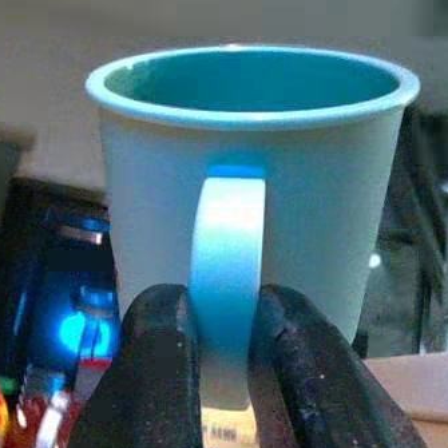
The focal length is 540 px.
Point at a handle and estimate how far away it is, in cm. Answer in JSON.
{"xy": [232, 207], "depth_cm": 9.7}
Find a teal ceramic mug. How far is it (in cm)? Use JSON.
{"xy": [249, 154], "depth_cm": 10.7}
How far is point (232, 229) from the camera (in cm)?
9.4
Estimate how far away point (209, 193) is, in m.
0.10
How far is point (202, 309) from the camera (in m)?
0.09
